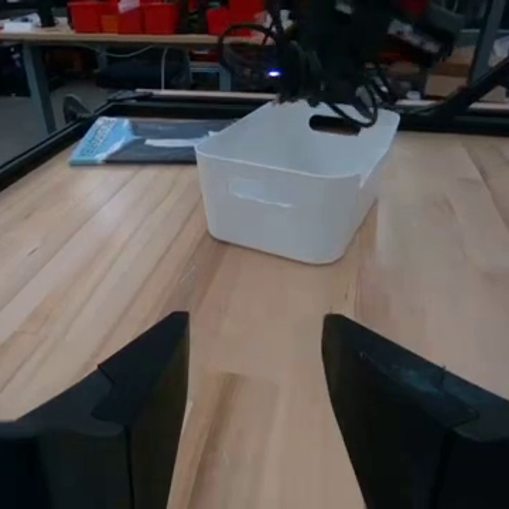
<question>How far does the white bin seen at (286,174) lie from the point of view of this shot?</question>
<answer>The depth of the white bin seen at (286,174) is 354 millimeters.</answer>
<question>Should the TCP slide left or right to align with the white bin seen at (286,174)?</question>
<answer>Compared with the jaws, the white bin seen at (286,174) is off to the right.</answer>
